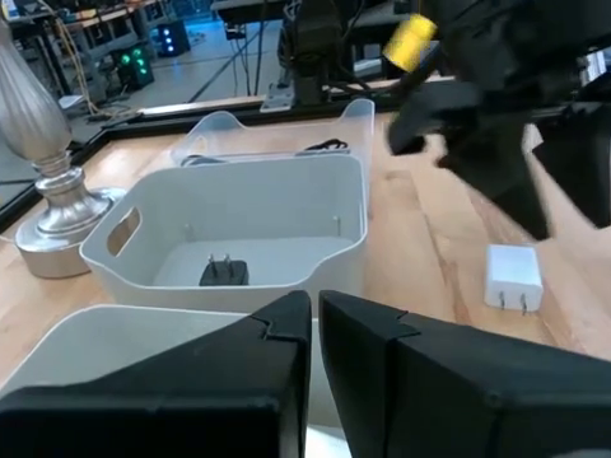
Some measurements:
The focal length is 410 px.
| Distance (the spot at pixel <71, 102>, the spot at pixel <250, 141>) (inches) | 170.7 |
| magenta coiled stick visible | false |
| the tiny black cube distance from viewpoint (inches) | 13.3 |
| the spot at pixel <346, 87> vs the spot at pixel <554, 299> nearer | spot at pixel <554, 299> |
